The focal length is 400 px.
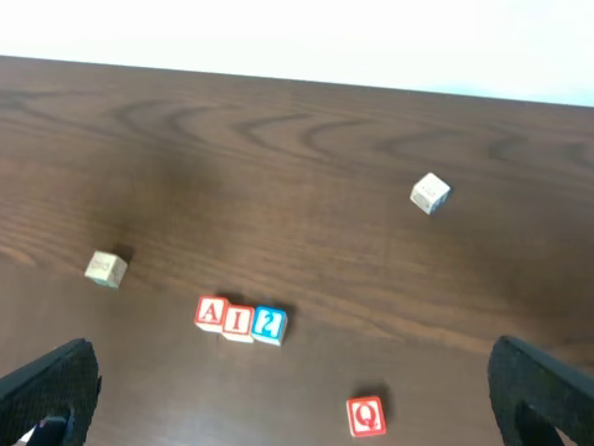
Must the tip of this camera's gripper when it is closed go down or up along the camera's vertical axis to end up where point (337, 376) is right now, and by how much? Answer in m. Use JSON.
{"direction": "down", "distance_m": 0.121}

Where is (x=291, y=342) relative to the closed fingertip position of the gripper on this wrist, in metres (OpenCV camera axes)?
(-0.003, 0.093, 0.332)

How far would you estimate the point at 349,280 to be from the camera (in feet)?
1.49

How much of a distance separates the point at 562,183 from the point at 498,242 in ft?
0.38

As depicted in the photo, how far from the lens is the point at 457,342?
1.360 feet

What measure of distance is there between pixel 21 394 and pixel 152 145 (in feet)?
1.77

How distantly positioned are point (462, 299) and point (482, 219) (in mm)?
102

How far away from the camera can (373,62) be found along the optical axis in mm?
555

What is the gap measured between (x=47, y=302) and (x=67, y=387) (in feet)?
1.52

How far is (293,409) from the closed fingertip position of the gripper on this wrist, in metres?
0.34

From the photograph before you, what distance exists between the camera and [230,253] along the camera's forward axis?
1.575 ft

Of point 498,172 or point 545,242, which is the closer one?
point 545,242

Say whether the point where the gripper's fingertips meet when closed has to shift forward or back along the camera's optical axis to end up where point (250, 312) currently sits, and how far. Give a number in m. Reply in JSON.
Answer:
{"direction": "forward", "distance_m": 0.320}

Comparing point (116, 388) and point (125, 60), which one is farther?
point (125, 60)

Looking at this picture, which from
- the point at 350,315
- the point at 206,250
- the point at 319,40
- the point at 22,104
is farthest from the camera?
the point at 22,104

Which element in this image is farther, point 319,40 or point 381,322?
point 319,40

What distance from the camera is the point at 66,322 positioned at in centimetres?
45.6

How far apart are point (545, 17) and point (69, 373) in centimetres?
56.7

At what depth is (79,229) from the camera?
20.12 inches

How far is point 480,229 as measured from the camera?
0.47m

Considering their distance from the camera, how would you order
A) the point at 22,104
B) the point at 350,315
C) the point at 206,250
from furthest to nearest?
the point at 22,104
the point at 206,250
the point at 350,315

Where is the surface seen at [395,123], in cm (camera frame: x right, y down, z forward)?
(13.4, -13.6, 55.0)

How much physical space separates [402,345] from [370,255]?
10.3cm

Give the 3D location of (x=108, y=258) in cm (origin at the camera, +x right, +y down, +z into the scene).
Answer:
(-21.7, 4.1, 45.5)

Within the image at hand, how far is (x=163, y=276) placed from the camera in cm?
47.3

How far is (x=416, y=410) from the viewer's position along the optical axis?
1.277ft

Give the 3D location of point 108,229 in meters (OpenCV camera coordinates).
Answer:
(-0.242, 0.009, 0.508)
